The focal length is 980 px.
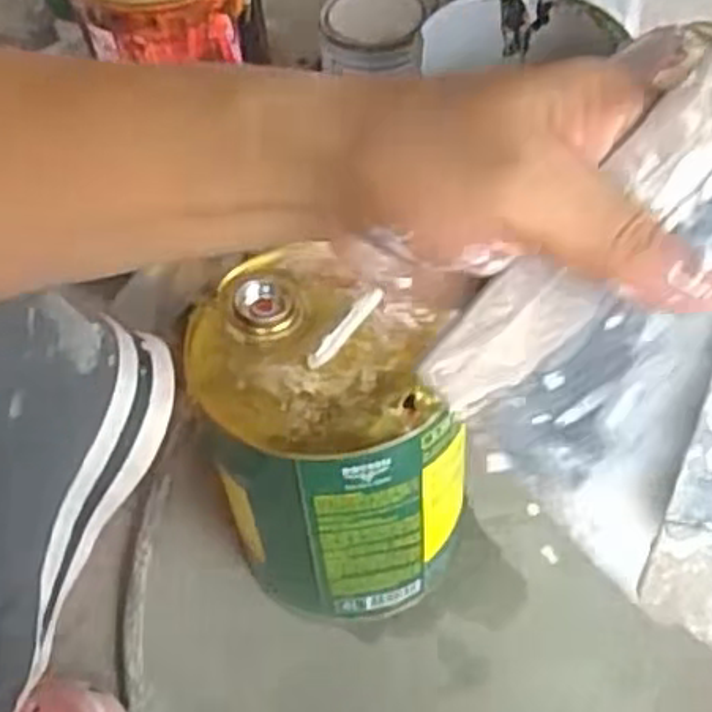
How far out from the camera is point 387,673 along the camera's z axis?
25.98 inches

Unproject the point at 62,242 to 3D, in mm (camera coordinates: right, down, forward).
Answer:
(-89, -34, 300)

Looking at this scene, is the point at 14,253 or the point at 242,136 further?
the point at 14,253

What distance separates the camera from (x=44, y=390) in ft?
1.210

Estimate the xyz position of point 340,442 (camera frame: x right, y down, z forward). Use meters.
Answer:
(-0.009, 0.047, 0.536)

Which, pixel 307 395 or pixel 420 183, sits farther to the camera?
pixel 307 395

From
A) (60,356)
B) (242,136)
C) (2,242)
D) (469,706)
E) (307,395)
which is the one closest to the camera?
(242,136)

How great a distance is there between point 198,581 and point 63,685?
0.128 meters

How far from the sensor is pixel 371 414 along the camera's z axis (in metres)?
0.544

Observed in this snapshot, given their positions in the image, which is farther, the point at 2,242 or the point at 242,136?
the point at 2,242

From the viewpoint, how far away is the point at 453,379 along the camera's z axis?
0.261m

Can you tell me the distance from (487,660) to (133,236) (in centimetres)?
46.0

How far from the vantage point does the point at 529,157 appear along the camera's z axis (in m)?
0.229

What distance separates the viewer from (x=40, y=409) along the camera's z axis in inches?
14.54

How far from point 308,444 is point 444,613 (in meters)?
0.227

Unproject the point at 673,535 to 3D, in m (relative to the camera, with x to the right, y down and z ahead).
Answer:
(0.073, 0.042, 0.225)

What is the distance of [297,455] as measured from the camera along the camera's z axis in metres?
0.530

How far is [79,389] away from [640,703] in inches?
17.96

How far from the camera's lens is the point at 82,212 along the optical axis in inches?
11.54

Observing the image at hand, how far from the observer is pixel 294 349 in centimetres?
57.0

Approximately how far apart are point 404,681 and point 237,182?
0.467 meters

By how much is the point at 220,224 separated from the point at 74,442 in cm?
13.6

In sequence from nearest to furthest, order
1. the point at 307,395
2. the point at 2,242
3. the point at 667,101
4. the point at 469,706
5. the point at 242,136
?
the point at 667,101 < the point at 242,136 < the point at 2,242 < the point at 307,395 < the point at 469,706
